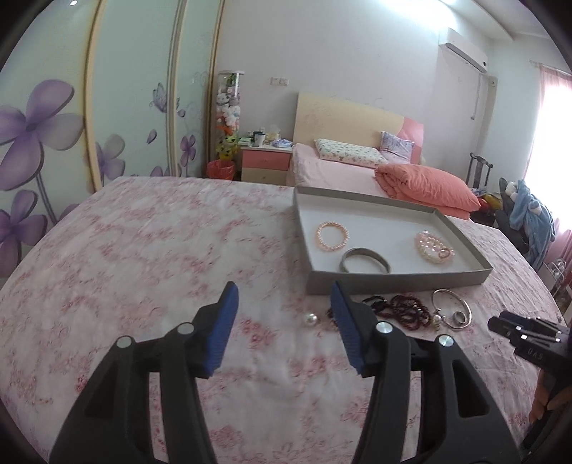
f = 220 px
Give me the depth of the loose white pearl bead at <310, 319>. Answer in mm. No need to be exact. Return JSON.
=> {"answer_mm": 190}
Between pixel <379, 148> and pixel <101, 254>, what's closest to the camera? Return JSON.
=> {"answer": "pixel <101, 254>"}
Could you tell me how far apart pixel <101, 254> and the loose white pearl bead at <310, 319> really are, in mm? No need to be exact. Return JSON.
=> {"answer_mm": 274}
Estimate the camera's range to pixel <272, 128>. Answer in mm. No need to be exact. Return JSON.
=> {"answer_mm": 2072}
Which is the closer of the two, pixel <122, 313> or the shallow grey cardboard tray at <393, 277>? Return JSON.
=> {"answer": "pixel <122, 313>"}
Depth to pixel <307, 124>, please. Answer in mm. No need to be exact. Return JSON.
=> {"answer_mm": 1998}
Given pixel <206, 90> and pixel <204, 399>, return the one farther from the camera. Return JSON.
=> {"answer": "pixel <206, 90>"}
